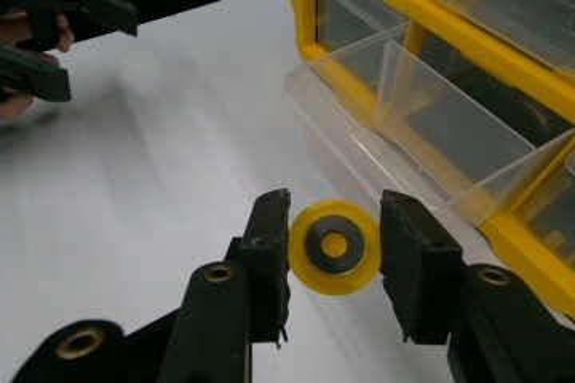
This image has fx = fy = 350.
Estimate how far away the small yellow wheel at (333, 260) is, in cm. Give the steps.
Physical size ~ 2.3 cm
Endpoints: (333, 200), (333, 294)
Apparent size = 294 - 200 = 94 px
Distance = focal length * physical size / apparent size = 350 * 2.3 / 94 = 8.6 cm
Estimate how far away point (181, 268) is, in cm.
24.6
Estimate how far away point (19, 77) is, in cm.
20.2
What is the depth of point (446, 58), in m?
0.224
